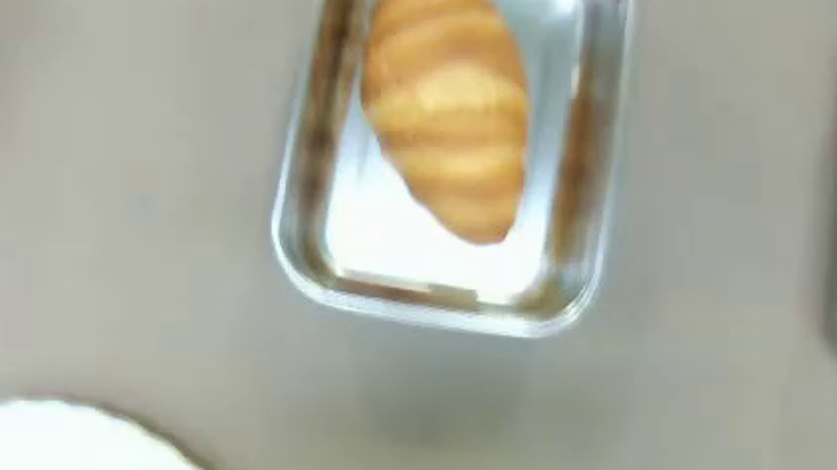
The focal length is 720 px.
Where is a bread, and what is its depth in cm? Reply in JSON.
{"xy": [449, 80], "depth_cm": 26.7}
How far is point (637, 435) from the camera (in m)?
0.324
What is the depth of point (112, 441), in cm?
30.2
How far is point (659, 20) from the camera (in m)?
0.314
